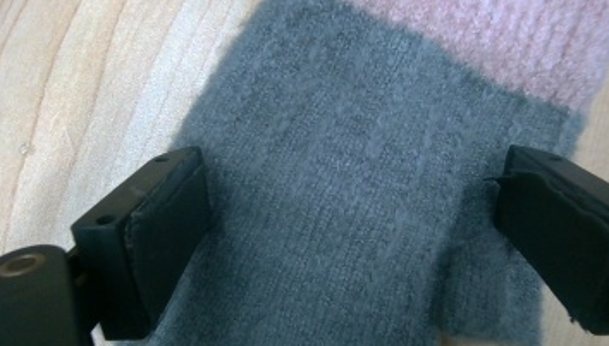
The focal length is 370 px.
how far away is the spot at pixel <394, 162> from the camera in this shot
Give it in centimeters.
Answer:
9.8 cm
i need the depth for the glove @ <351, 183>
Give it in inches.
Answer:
3.8 in
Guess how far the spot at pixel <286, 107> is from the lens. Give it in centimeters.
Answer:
10.0 cm
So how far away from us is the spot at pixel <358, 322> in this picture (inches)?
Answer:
3.7 in
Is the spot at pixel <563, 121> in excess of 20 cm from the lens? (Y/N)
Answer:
N
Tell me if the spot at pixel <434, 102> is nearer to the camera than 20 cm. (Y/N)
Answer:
Y
